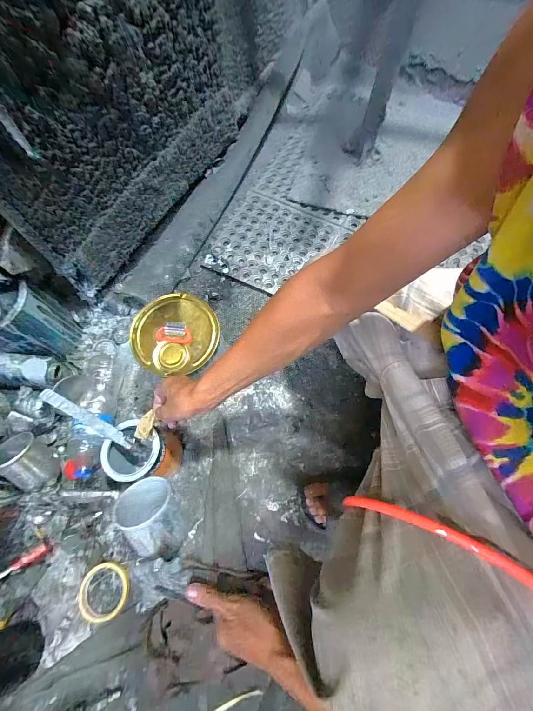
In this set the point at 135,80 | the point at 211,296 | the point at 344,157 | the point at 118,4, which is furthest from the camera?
the point at 344,157

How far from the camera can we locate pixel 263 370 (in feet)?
1.330

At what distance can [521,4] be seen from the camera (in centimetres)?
87.6

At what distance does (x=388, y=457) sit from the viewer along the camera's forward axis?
300 millimetres

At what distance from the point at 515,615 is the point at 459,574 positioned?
35 millimetres

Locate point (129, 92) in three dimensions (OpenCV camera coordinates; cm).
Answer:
(-26.9, -51.6, 58.9)

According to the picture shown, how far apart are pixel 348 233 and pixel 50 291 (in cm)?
81.2

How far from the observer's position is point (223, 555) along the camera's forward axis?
598mm

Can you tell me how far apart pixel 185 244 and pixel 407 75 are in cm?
93.4

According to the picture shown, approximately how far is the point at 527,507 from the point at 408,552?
0.105m

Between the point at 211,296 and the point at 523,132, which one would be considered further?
the point at 211,296

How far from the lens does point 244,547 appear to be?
0.610m

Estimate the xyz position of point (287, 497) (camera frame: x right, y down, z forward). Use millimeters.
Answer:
(45, 309, 651)

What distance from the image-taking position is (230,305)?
82.5 centimetres

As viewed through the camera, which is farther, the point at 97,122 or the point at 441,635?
the point at 97,122

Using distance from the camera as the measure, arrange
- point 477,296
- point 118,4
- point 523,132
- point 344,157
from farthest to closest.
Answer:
1. point 344,157
2. point 118,4
3. point 477,296
4. point 523,132

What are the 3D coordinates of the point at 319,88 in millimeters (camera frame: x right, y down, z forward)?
(195, -978, 1099)

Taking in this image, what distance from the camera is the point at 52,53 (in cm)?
44.6

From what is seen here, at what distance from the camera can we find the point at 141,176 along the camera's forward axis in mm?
723

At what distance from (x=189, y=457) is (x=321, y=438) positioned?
11.90 inches

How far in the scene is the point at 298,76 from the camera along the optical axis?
3.482 feet

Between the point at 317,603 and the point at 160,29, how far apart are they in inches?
37.42
